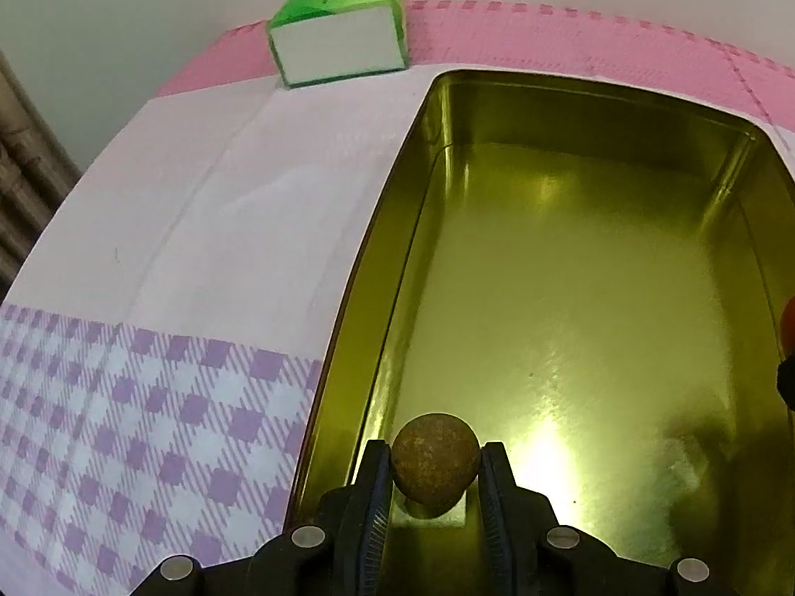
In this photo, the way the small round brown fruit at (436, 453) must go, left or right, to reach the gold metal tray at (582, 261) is right.
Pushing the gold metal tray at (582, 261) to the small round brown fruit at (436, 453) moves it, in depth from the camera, closer
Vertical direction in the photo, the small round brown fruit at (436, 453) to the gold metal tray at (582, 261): up.
